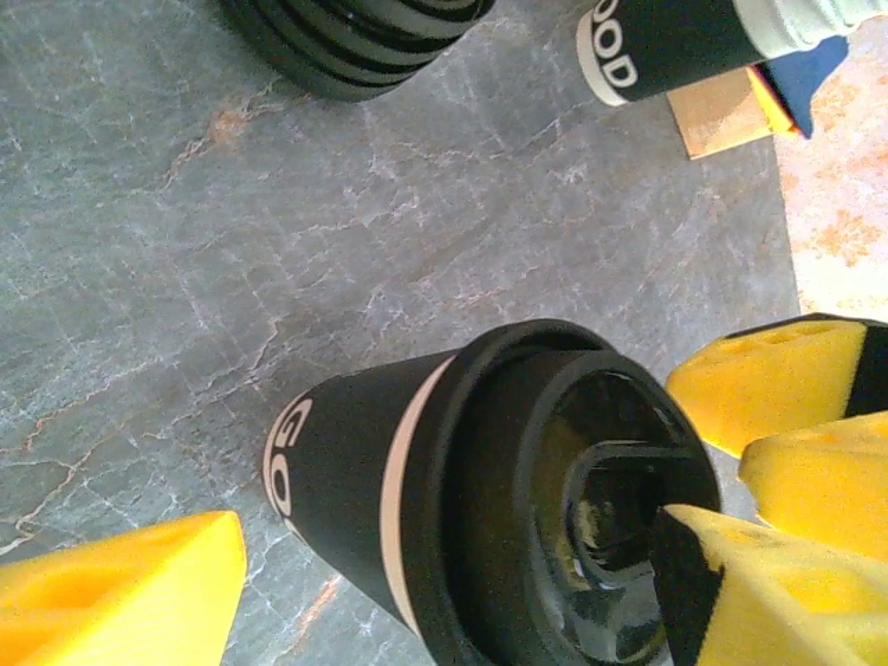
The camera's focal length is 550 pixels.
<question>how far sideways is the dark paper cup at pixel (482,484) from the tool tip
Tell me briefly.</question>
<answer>My estimate is 7 mm right.</answer>
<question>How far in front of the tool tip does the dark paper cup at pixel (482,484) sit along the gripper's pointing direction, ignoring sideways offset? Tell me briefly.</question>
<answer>13 mm along the approach axis.</answer>
